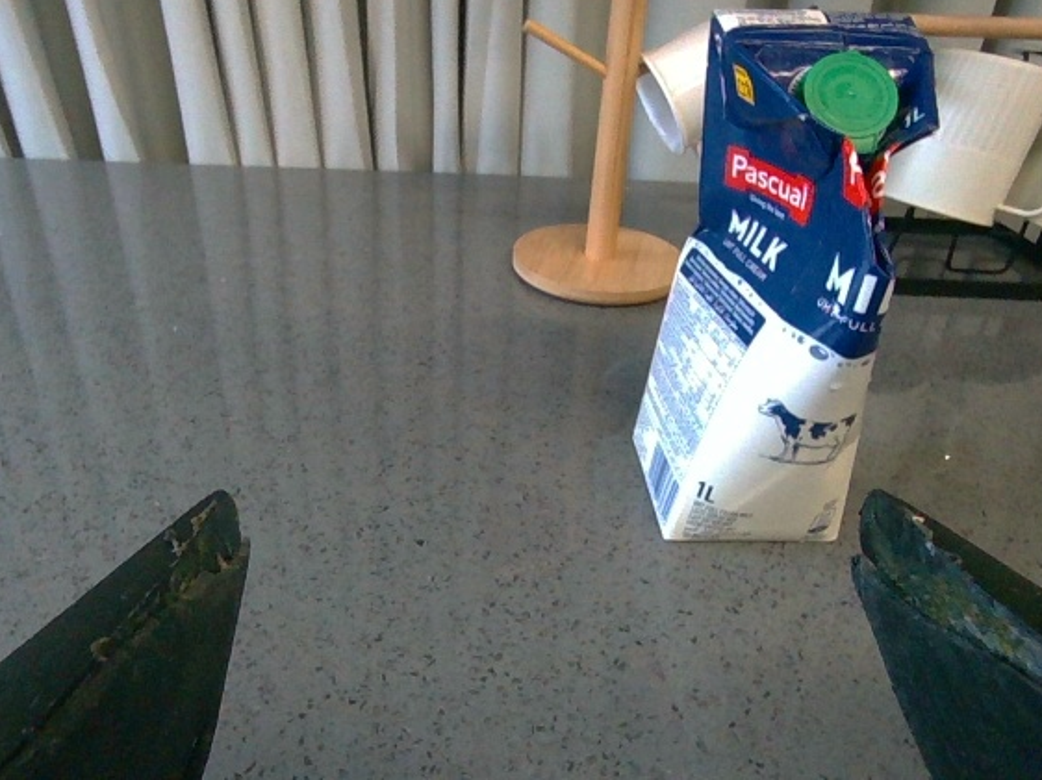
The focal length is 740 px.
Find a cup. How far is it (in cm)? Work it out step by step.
Position in the image: (959, 173)
Endpoints: (962, 218), (1006, 58)
Apparent span = sqrt((1006 - 962)^2 + (218 - 58)^2) = 166 px
Physical span: about 9.5 cm
Distance = focal length * physical span / apparent span = 740 * 9.5 / 166 = 42.3 cm
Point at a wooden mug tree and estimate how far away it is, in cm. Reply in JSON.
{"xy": [596, 262], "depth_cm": 51.8}
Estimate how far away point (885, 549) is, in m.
0.092
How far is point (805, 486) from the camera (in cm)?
27.2
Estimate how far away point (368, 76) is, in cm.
69.5
